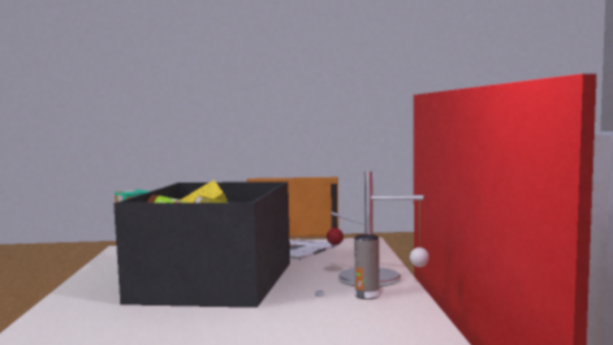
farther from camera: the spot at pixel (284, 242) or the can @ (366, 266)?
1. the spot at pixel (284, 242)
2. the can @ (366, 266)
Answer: 1
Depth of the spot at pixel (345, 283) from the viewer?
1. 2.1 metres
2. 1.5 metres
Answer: 2
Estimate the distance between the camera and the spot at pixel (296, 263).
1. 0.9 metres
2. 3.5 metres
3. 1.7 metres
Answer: 3
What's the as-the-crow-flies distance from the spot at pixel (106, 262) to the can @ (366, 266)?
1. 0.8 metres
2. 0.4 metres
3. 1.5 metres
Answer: 1
